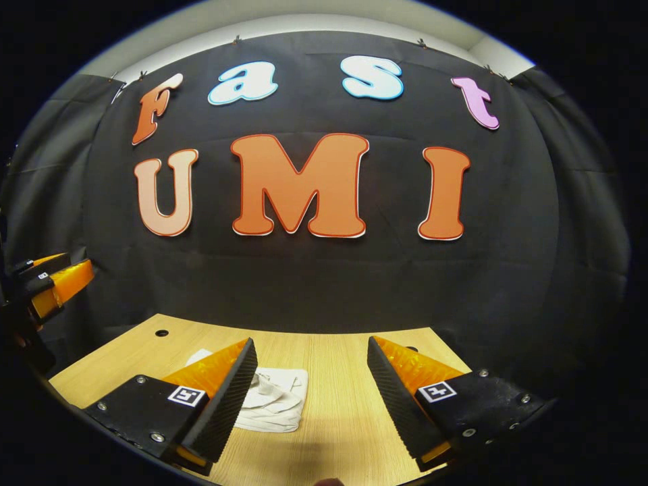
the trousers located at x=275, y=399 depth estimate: 10.8 inches
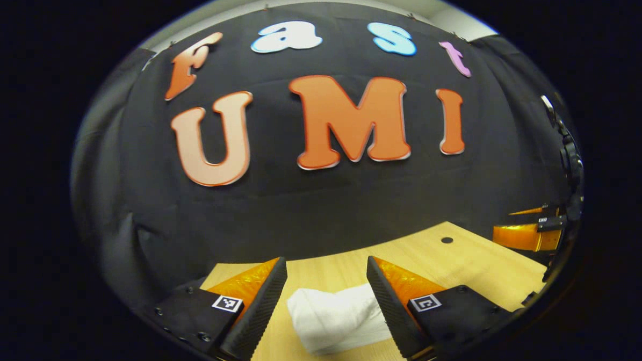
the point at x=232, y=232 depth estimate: 17.6 inches
